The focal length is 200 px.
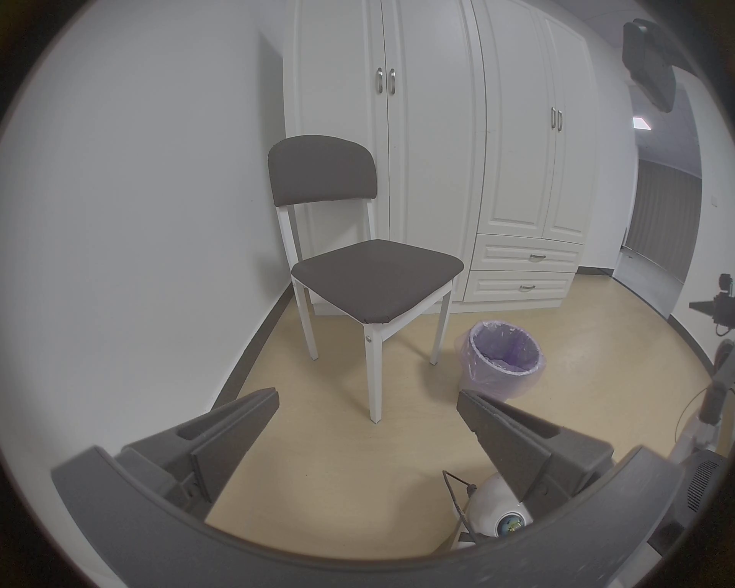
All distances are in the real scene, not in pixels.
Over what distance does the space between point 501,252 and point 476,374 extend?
2.164 ft

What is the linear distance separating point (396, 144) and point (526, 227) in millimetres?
716

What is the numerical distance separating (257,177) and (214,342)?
76.5 centimetres

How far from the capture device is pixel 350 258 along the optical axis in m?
0.565

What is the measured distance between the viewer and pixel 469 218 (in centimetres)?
76.9

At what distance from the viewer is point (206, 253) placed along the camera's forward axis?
533 millimetres

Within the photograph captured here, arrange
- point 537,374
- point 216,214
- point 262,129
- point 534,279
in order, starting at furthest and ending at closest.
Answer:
point 534,279
point 262,129
point 216,214
point 537,374

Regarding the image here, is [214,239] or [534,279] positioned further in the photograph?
[534,279]

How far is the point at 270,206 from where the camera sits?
0.950m

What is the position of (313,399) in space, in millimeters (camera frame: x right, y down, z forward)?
(-184, 370, 636)

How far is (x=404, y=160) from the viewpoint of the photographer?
2.184 ft

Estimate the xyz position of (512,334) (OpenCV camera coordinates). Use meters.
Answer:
(0.485, 0.131, 0.557)

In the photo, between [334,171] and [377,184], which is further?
[377,184]

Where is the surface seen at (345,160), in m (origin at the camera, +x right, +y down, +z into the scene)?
(-0.067, -0.434, 0.564)

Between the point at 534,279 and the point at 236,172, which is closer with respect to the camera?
the point at 236,172

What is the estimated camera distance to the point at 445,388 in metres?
0.650

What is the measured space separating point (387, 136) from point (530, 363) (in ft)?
2.992

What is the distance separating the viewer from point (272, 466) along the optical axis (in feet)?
1.396

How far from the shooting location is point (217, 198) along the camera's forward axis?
55.5cm

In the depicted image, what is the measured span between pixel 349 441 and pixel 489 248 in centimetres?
96.8

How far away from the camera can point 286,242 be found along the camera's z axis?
1.787ft

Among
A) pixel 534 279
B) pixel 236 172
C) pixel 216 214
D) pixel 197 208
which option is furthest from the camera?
pixel 534 279

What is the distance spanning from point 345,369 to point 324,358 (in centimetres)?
11.6
